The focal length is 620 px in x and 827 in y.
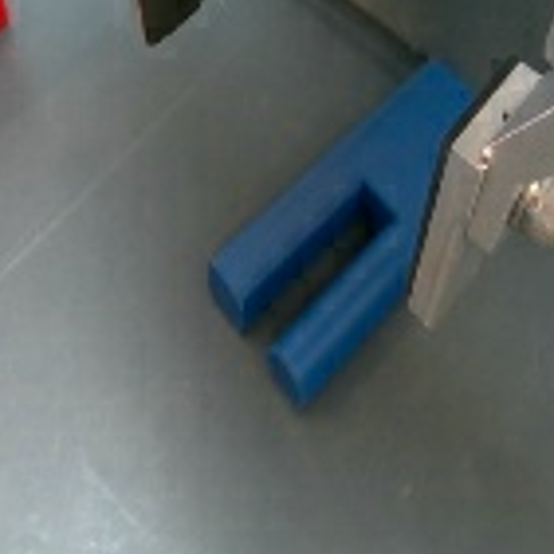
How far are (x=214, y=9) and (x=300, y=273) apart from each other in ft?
0.323

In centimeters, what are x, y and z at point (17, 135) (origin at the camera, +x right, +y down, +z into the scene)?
(-8.7, -3.6, 20.3)

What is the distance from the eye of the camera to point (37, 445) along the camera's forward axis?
6.28 inches

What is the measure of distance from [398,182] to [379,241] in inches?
0.69

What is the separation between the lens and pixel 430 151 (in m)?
0.193

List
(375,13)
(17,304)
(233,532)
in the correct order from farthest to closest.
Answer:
(375,13) → (17,304) → (233,532)

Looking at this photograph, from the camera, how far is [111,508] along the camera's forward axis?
0.508 ft

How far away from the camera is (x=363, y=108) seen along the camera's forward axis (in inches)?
8.66

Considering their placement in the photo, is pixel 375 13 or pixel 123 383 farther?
pixel 375 13

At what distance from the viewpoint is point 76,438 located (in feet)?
0.530

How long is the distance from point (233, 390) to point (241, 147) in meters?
0.068

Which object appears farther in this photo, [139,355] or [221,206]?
[221,206]

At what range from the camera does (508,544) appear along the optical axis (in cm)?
15.9

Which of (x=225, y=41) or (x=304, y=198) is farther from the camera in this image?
(x=225, y=41)

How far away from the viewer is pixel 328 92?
22.2cm

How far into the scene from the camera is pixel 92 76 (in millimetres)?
217

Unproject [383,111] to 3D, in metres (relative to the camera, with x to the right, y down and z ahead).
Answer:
(0.034, -0.040, 0.199)

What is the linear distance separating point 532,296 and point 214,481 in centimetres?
10.6

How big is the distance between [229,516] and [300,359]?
3.5 centimetres

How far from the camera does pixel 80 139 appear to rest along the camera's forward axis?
0.669ft

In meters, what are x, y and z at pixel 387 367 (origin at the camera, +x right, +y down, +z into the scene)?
(0.031, 0.019, 0.178)

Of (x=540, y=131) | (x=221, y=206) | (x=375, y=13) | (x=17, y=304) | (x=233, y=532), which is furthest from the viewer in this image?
(x=375, y=13)

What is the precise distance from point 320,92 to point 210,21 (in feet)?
0.161
